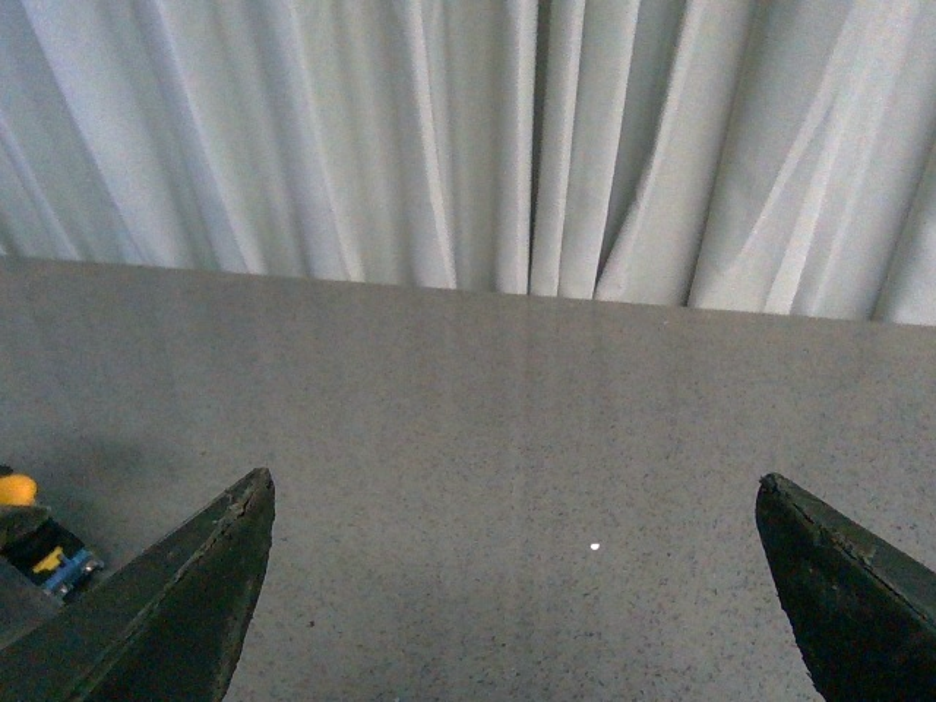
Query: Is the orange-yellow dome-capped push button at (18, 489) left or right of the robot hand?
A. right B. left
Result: B
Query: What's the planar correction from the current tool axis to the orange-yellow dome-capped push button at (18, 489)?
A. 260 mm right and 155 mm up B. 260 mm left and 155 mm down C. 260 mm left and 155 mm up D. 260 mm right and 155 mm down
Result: B
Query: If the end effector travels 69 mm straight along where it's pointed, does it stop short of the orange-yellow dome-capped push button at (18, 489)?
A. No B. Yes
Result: B
